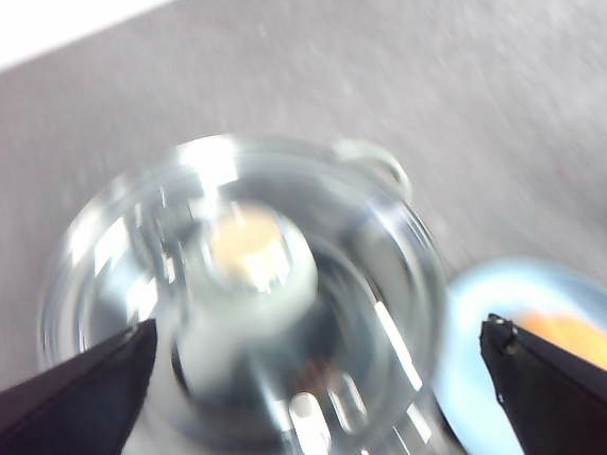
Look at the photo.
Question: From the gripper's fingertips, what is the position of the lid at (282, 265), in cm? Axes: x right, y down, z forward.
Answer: (-2.0, -1.1, 11.7)

